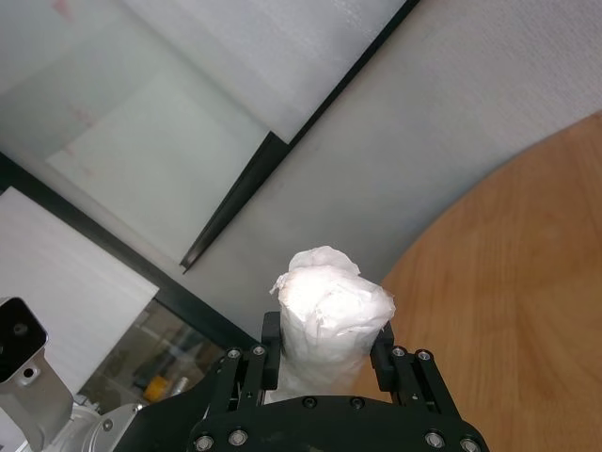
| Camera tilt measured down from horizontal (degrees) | 9° |
